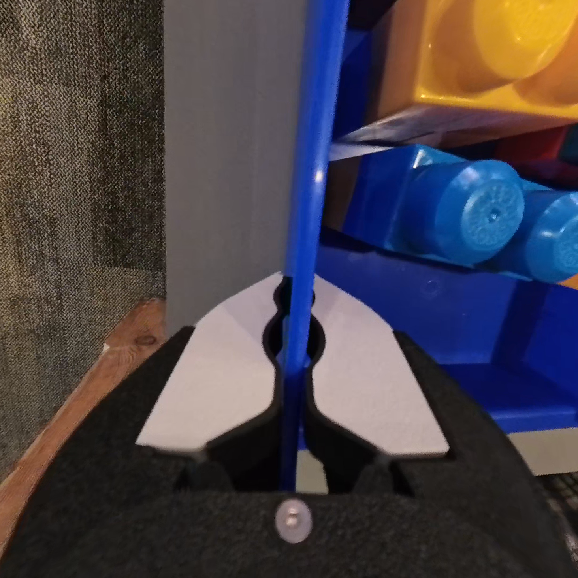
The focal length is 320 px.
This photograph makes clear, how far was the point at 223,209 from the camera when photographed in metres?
0.165

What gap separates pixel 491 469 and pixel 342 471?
30mm

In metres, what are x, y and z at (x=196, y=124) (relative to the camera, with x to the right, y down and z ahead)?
(-0.042, -0.076, 0.152)

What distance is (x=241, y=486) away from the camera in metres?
0.166

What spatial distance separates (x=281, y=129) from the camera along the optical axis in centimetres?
15.9

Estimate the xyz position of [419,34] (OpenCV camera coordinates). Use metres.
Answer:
(0.034, -0.066, 0.084)

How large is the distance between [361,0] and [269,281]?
0.115 meters

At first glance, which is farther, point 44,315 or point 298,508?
point 44,315

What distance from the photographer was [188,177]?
158 mm

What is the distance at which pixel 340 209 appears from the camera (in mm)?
133

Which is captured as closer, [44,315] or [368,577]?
[368,577]

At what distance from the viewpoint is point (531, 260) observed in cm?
9.4

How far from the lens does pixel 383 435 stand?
0.065 meters

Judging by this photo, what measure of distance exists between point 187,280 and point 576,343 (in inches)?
9.40

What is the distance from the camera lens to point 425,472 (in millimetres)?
58

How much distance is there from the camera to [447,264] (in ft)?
0.637

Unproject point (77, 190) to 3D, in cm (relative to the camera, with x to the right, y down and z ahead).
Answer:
(-52.1, -24.2, 81.2)

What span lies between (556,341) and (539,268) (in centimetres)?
15.5

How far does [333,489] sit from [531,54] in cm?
25.5

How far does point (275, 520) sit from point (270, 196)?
0.145 metres
